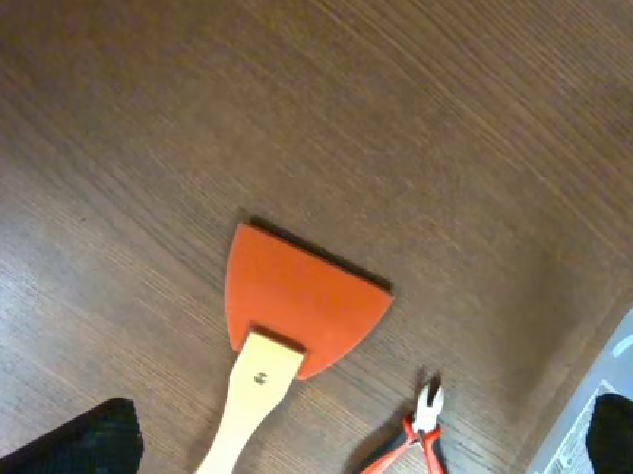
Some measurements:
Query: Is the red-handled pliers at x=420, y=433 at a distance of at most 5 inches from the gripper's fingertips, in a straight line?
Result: no
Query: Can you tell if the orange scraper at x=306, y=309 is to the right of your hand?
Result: no
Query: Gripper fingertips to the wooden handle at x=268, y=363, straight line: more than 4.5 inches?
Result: yes
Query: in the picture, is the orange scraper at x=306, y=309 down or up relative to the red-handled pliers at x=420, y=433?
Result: up
